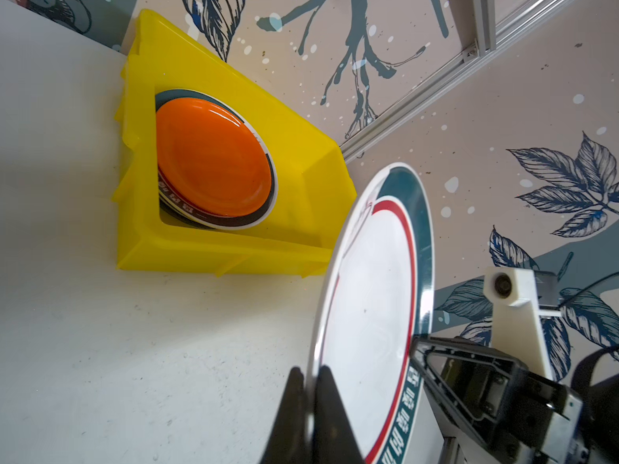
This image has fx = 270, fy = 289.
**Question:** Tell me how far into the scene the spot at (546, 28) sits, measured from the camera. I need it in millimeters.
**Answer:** 531 millimeters.

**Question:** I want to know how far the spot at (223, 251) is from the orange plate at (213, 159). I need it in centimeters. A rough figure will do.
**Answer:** 15 centimeters.

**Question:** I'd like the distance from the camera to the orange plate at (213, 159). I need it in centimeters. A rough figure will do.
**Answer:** 33 centimeters.

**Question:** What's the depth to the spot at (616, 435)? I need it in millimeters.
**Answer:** 206 millimeters.

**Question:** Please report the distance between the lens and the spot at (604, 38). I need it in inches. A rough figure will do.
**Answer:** 19 inches.

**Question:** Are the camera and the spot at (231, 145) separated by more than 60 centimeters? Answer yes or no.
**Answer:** No.

